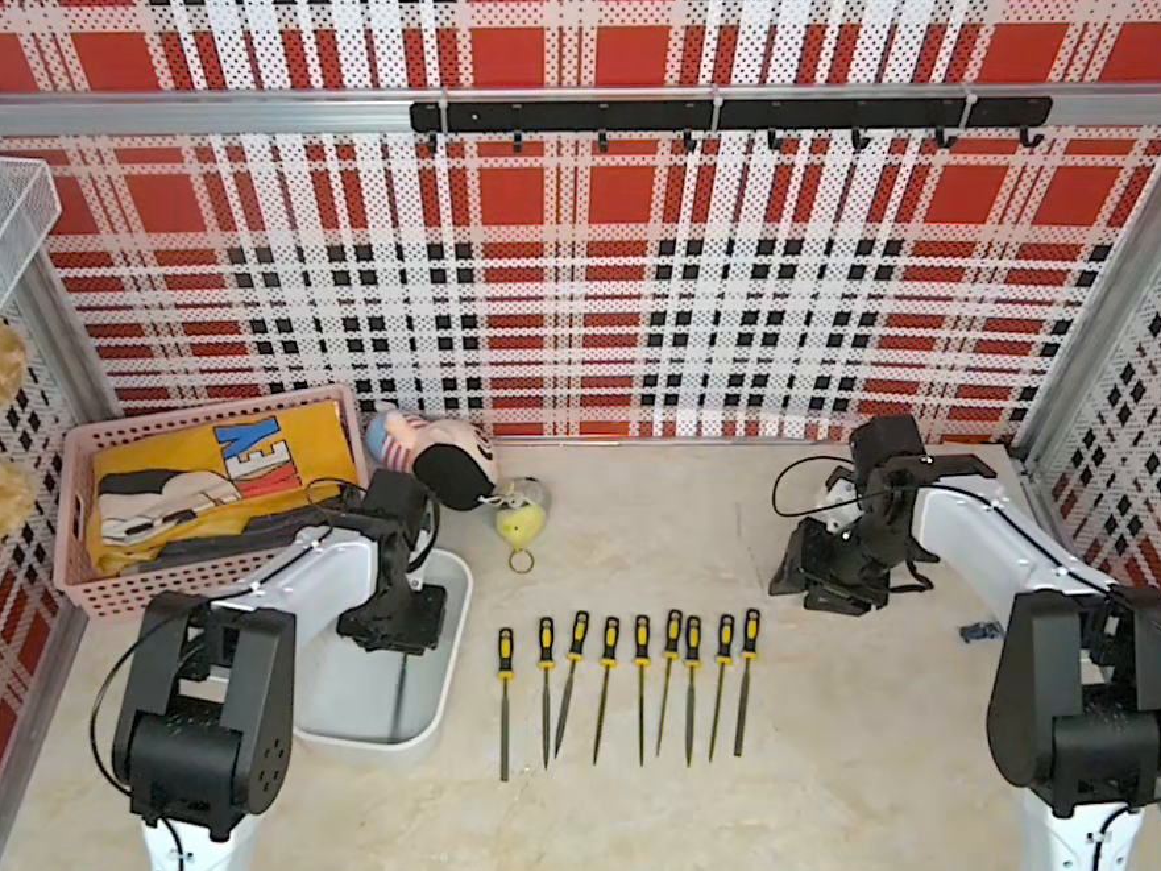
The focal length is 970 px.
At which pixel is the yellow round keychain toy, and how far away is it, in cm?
(521, 527), 110.7 cm
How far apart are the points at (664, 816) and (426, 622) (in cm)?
29.8
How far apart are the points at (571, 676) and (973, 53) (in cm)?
71.4
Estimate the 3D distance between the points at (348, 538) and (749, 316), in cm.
61.8
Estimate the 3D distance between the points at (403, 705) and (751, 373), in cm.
60.2
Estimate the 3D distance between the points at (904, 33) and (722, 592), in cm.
58.1
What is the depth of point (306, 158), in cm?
97.6
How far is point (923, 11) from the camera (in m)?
0.867
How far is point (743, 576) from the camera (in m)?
1.114
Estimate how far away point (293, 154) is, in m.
0.972
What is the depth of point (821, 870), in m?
0.897
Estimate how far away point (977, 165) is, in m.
0.990
